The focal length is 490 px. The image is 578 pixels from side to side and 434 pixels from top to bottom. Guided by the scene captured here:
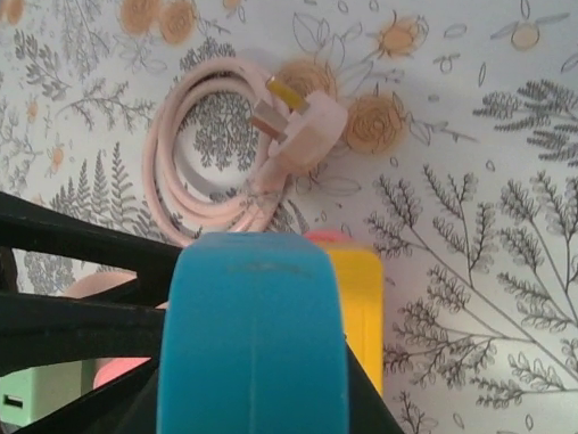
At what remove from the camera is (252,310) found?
0.064 meters

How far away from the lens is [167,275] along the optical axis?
15.7 centimetres

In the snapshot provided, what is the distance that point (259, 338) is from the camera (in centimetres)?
6.2

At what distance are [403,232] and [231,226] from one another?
3.56 inches

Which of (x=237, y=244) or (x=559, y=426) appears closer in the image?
(x=237, y=244)

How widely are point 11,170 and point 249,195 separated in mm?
266

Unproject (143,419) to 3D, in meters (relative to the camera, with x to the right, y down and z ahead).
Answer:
(-0.019, 0.027, 0.063)

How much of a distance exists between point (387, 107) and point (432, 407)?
12.5 cm

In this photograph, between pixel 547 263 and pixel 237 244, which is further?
pixel 547 263

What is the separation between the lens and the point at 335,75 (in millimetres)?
233

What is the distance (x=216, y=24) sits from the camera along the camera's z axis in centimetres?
27.3

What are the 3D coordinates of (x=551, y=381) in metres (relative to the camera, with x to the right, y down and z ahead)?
(0.090, 0.057, 0.186)

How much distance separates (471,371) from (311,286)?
0.155 metres

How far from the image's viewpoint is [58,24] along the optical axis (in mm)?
360

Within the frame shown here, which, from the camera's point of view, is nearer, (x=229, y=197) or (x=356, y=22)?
(x=356, y=22)

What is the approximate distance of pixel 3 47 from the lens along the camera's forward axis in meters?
0.408

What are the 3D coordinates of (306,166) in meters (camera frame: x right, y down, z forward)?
(0.007, -0.021, 0.209)

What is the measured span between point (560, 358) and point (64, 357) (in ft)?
0.542

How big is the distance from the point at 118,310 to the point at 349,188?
136mm

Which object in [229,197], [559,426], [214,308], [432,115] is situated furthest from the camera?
[229,197]

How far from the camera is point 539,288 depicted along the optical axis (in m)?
0.189

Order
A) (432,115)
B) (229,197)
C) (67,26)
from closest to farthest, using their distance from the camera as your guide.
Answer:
1. (432,115)
2. (229,197)
3. (67,26)

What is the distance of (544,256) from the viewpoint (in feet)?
0.618
